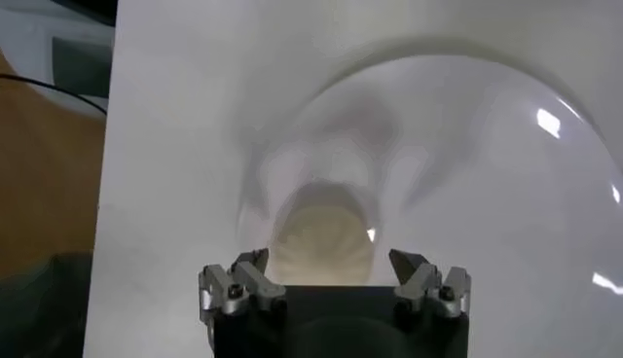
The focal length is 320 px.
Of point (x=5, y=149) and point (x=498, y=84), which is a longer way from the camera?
point (x=5, y=149)
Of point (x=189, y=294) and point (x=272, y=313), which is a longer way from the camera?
point (x=189, y=294)
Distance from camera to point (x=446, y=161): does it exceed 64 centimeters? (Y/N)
N.
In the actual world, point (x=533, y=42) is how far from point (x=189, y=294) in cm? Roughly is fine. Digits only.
36
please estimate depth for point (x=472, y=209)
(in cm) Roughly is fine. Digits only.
27
